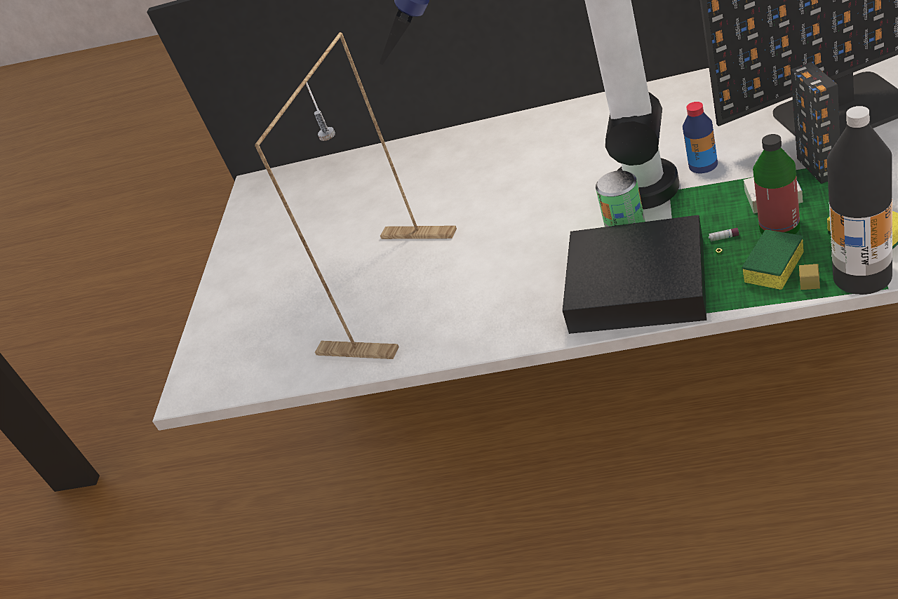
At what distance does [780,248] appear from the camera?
1.659 meters

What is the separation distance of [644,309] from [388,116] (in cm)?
91.6

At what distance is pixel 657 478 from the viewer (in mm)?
2345

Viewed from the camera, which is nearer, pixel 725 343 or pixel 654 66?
pixel 654 66

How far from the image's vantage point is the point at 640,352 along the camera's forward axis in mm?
2654

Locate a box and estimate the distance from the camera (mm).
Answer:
(814, 118), 1725 mm

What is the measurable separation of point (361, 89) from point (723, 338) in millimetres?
1266

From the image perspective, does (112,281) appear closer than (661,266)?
No

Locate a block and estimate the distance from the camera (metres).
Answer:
(809, 276), 1.605 metres

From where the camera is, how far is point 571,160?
6.823 ft

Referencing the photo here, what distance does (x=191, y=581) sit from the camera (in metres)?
2.513

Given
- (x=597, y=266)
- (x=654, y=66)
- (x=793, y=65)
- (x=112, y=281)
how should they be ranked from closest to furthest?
1. (x=597, y=266)
2. (x=793, y=65)
3. (x=654, y=66)
4. (x=112, y=281)

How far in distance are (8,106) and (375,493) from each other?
3655mm

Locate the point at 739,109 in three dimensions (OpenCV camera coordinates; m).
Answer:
(0.541, -0.353, 1.876)

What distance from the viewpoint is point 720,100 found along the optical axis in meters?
1.854

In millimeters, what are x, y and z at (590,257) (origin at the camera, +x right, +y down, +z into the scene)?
(245, -72, 1748)

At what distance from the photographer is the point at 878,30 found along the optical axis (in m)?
1.849

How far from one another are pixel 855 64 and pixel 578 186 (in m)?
0.559

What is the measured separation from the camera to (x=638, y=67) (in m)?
1.737
